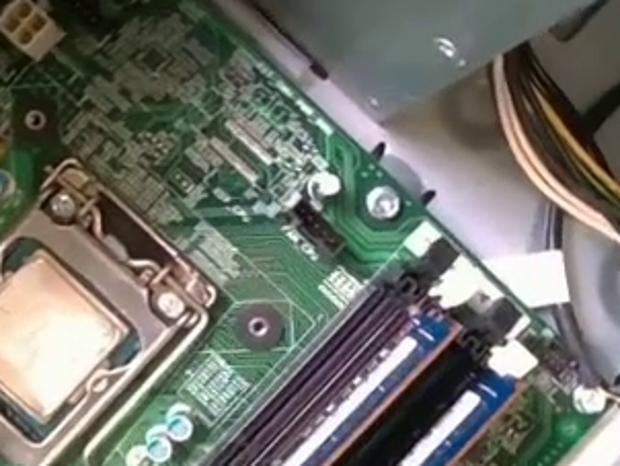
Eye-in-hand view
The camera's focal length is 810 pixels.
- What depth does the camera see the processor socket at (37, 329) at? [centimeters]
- Looks like 19.0 centimeters.
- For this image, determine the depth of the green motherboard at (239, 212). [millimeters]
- 200 millimeters or so.
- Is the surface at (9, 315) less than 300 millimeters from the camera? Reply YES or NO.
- YES
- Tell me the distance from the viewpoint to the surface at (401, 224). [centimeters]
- It's 20.6 centimeters away.
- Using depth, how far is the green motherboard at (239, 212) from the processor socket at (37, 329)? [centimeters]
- Somewhere around 5.7 centimeters.
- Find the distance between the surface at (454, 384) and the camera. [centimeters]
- The depth is 18.9 centimeters.
